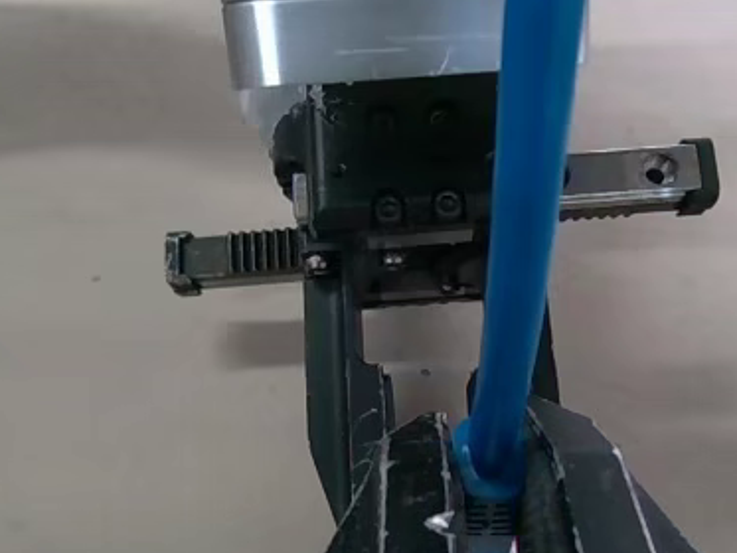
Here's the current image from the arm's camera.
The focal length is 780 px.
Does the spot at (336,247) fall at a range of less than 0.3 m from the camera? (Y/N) Y
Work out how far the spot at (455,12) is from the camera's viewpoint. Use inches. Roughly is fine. 4
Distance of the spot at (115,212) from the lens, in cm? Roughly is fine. 22
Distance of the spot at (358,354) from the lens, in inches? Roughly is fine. 5
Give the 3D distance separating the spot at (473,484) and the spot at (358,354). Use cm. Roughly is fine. 5
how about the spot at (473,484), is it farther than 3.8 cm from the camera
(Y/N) Y
